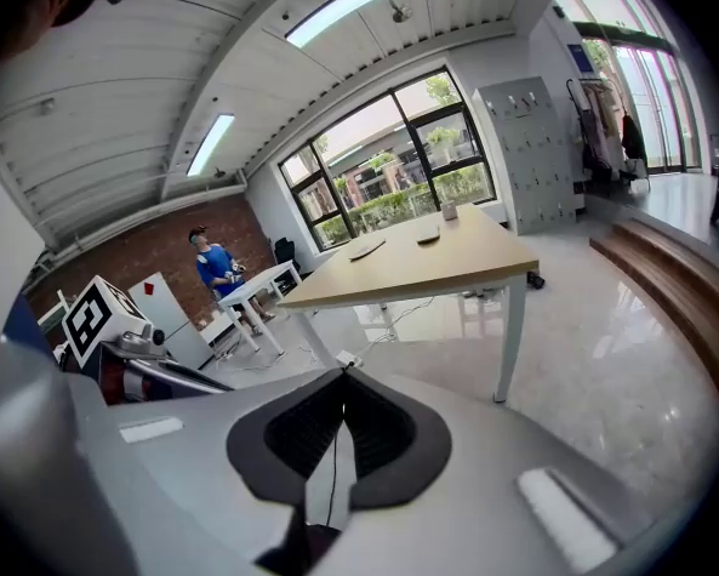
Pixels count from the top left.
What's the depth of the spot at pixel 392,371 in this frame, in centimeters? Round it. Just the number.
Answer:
110
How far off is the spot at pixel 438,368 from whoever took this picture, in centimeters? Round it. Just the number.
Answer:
99
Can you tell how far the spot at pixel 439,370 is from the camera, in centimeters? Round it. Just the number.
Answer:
97
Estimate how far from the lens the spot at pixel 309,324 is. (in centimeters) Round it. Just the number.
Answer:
90
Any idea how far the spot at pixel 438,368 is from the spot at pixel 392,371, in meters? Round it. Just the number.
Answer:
0.28
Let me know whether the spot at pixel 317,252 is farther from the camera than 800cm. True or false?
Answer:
false
